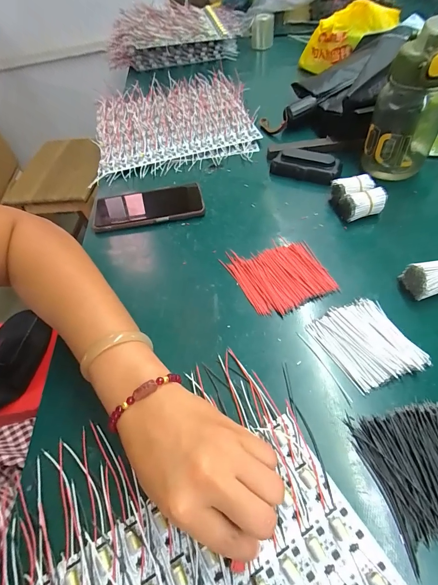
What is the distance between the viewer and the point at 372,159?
0.442 meters

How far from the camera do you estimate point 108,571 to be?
0.208m

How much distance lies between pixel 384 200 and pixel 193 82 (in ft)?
1.701

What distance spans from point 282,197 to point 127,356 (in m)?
0.337

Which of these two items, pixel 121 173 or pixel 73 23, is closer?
pixel 121 173

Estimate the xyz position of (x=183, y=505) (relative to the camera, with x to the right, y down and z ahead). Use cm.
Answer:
(-2.0, 12.0, 16.4)

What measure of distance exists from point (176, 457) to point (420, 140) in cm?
52.8

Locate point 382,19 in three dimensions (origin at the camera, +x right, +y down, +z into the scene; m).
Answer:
(0.303, -0.505, 0.561)

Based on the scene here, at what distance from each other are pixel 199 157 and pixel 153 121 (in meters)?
0.160

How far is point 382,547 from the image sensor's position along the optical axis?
20.4 cm

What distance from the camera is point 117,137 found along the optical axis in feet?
1.857

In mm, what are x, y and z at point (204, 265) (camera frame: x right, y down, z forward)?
(-19, -34, 378)

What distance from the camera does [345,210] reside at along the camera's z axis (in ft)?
1.314

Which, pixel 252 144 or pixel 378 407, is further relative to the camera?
pixel 252 144

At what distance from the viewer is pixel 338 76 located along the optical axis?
520 millimetres

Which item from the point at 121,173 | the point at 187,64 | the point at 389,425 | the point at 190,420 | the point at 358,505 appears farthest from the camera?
the point at 187,64

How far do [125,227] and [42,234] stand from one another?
0.144 metres

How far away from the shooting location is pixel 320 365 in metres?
0.289

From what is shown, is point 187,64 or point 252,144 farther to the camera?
point 187,64

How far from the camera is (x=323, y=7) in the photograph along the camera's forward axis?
0.816 metres

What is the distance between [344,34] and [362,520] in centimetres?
78.5

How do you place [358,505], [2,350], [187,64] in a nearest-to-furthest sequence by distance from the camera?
[358,505], [2,350], [187,64]

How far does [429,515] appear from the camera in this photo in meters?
0.209
